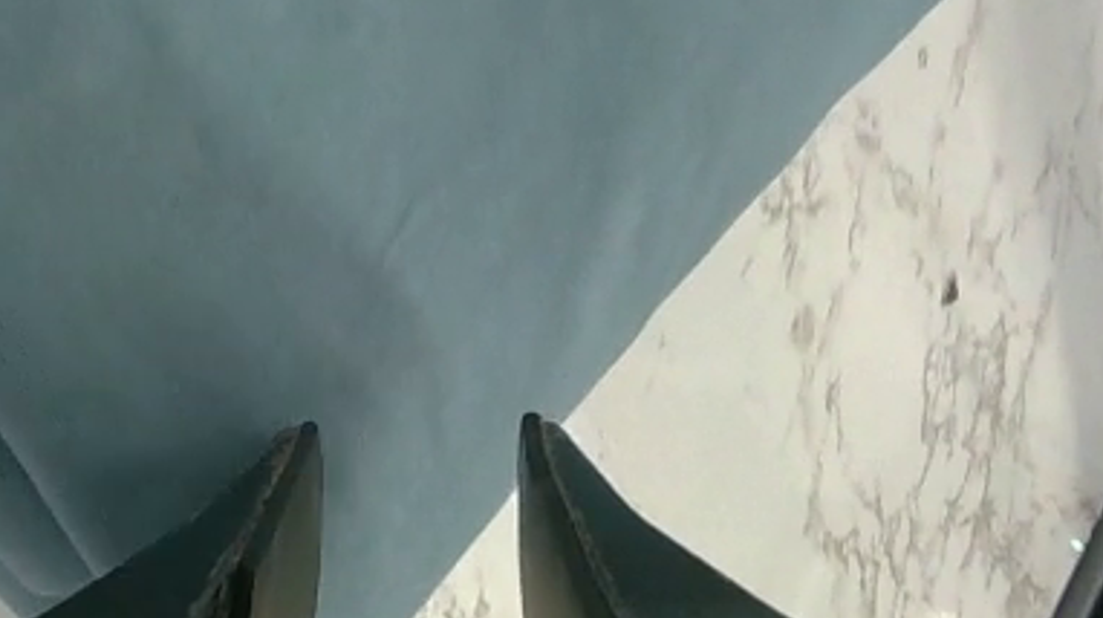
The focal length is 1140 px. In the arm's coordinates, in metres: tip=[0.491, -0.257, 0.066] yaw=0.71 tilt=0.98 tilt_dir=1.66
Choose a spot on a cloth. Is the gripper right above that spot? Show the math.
Cloth: pixel (137, 38)
Going straight down, the gripper lands at: (258, 400)
Error right in the picture ≈ -0.020 m
Error up in the picture ≈ 0.054 m
Picture right, in the arm's axes = (cos(yaw), sin(yaw)) = (cos(0.71), sin(0.71)) = (0.758, 0.652)
Picture up, in the arm's axes = (-sin(yaw), cos(yaw)) = (-0.652, 0.758)
Move = error right · picture right + error up · picture up = -0.020 · (0.758, 0.652) + 0.054 · (-0.652, 0.758) = (-0.050, 0.028) m
Target = tip + move = (0.491, -0.257) + (-0.050, 0.028) = (0.441, -0.229) m
Length of the move = √((-0.050)² + 0.028²) = 0.057 m
Lined up (within 0.02 m)? 0.057 ≥ 0.02, so no
